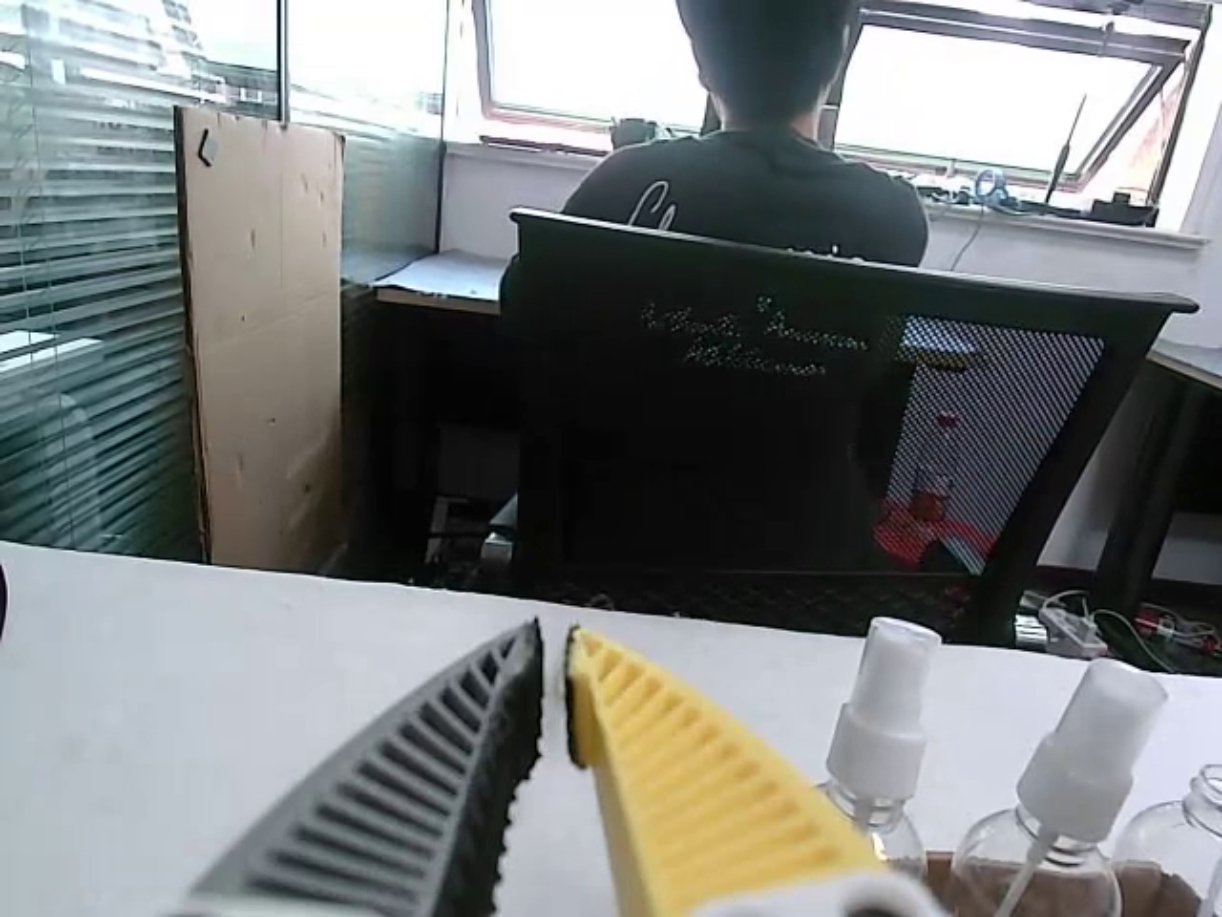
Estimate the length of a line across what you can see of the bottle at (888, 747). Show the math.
Physical span ≈ 2.3 cm
Edges: (830, 743), (924, 750)
Span in pixels = √((924 - 830)² + (750 - 743)²) = 94 px
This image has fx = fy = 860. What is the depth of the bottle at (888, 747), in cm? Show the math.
Distance = focal length · physical span / span in pixels = 860 · 2.3 / 94 = 21.0 cm
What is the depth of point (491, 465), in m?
2.113
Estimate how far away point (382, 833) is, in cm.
8.3
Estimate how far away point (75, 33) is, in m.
0.778
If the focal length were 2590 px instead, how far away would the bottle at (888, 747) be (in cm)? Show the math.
Distance = focal length · physical span / span in pixels = 2590 · 2.3 / 94 = 63.4 cm
